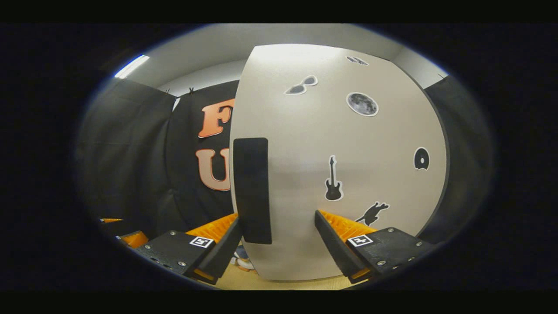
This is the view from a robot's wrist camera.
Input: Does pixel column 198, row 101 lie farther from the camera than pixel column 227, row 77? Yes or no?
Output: no
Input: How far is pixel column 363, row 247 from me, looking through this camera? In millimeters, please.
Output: 54
